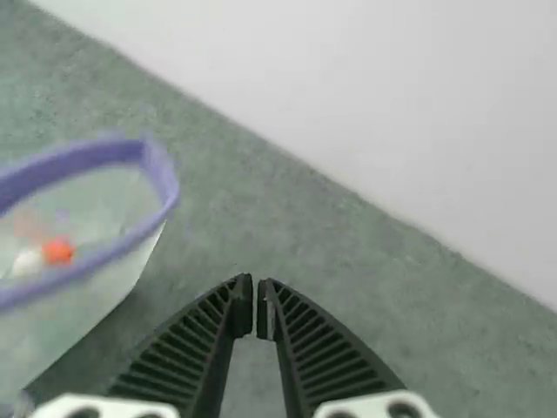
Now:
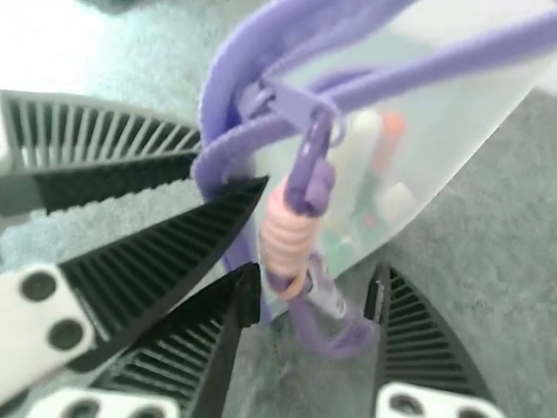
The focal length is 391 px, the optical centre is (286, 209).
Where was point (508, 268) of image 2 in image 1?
hidden
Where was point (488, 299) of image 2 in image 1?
hidden
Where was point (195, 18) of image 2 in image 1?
out of view
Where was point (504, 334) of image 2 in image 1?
hidden
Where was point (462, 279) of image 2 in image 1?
hidden
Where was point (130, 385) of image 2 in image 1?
on the gripper
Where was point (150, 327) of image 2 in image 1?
on the gripper
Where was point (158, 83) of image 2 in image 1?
out of view
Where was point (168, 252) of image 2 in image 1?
out of view
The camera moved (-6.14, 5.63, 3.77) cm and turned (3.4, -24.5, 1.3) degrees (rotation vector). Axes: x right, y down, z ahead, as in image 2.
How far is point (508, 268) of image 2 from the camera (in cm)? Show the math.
Same point in image 1: hidden, so can't triangulate
Depth by eye: about 28.5 cm
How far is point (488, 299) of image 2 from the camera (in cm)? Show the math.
Same point in image 1: hidden, so can't triangulate
Depth by eye: about 27.3 cm
